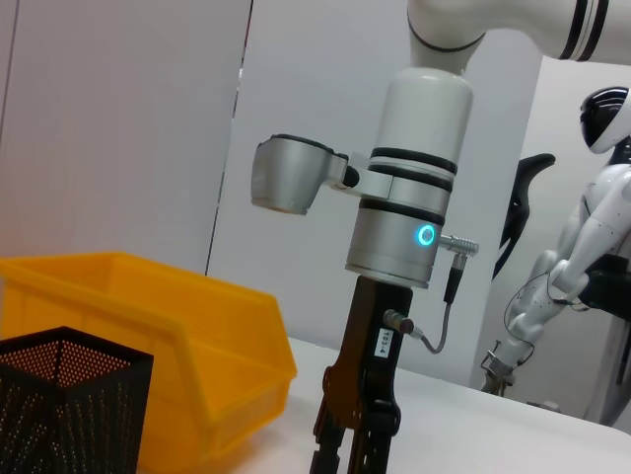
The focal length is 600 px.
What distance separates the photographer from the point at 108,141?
0.624m

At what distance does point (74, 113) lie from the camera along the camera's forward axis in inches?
22.37

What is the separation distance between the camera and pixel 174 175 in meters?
0.757

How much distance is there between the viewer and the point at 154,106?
0.686 meters

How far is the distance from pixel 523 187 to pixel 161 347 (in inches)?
73.11

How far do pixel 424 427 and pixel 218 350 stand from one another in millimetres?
231

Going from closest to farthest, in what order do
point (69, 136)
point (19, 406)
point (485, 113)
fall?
point (19, 406) → point (69, 136) → point (485, 113)

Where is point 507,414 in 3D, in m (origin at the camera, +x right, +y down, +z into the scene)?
(0.228, 0.201, 0.697)

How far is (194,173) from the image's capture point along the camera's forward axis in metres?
0.805

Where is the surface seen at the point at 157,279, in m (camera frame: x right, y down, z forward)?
(-0.143, 0.038, 0.567)

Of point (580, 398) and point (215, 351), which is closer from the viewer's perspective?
point (215, 351)

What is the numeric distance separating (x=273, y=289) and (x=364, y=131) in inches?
10.25

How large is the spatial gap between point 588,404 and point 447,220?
1.984 meters

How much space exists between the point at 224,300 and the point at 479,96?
453mm

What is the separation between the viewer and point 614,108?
2035mm

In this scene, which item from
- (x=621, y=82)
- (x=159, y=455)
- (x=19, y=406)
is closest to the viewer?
(x=19, y=406)

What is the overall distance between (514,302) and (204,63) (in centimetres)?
157.6

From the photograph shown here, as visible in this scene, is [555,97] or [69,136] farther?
[555,97]

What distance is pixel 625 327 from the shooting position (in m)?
2.009

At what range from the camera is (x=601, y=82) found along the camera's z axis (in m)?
2.345

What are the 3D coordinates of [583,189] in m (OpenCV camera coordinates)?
(1.080, -0.198, 2.389)

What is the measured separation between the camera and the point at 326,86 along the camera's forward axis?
83.2 cm

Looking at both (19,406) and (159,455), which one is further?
(159,455)
